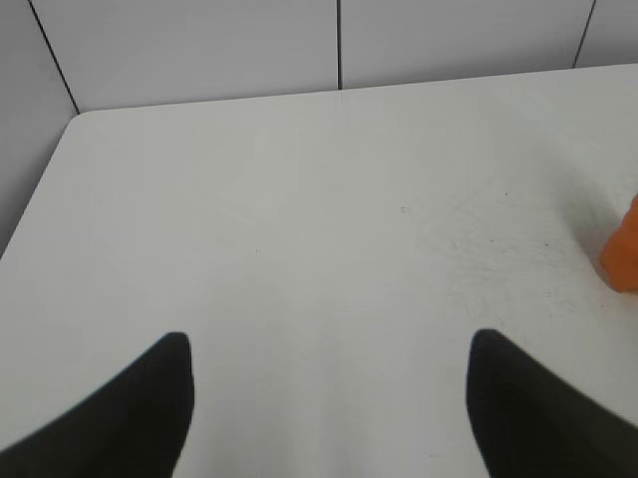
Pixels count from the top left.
Where's the bottle at (623, 257) relative to the claw, left or right? Answer in a sentence.
Answer: For the bottle at (623, 257), it's right.
What's the along-axis gap between the gripper tips and the bottle at (623, 257)? Measure in centimetres. Answer in a sentence.
Answer: I'd say 26.9 cm.
